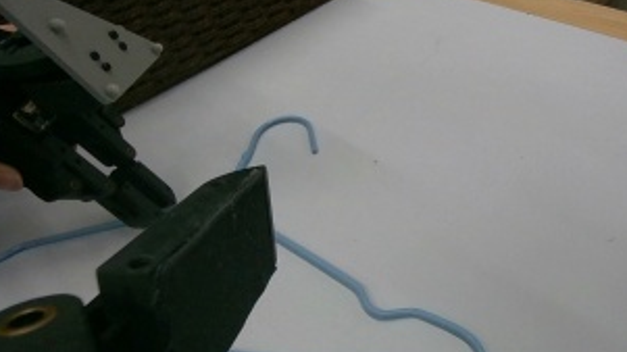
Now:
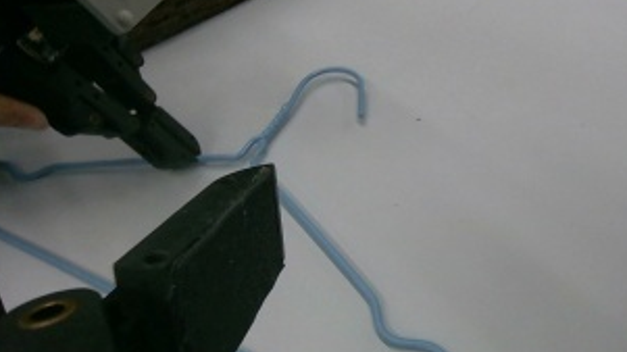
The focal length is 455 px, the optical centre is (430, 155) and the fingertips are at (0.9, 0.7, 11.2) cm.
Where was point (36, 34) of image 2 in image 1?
[30, 107]
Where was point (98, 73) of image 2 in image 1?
[83, 136]
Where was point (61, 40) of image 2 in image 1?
[51, 111]
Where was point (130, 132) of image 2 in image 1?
[106, 195]
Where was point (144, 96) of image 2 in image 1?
[125, 153]
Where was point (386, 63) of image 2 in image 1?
[344, 112]
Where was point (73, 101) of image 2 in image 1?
[57, 167]
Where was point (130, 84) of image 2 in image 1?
[112, 143]
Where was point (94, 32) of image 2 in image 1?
[83, 102]
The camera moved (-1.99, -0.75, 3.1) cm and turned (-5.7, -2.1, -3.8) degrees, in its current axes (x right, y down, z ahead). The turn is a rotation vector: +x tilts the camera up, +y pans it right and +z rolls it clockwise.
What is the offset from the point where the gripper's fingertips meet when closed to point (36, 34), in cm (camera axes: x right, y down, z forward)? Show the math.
In image 1: (30, 107)
Lens distortion: too large to triangulate
Estimated depth ≈ 22.1 cm
Right of the camera ≈ -19.4 cm
Down from the camera ≈ -6.0 cm
Offset = (right, down, depth) - fingertips = (-19.4, -6.0, 22.1) - (0.9, 0.7, 11.2) = (-20.3, -6.7, 10.9) cm
Between the fingers? no
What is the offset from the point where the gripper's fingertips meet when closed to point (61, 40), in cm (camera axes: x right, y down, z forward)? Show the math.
In image 1: (51, 111)
Lens distortion: small, but there's too little parallax to triangulate reliably
Estimated depth ≈ 22.5 cm
Right of the camera ≈ -18.5 cm
Down from the camera ≈ -5.8 cm
Offset = (right, down, depth) - fingertips = (-18.5, -5.8, 22.5) - (0.9, 0.7, 11.2) = (-19.4, -6.5, 11.3) cm
Between the fingers? no
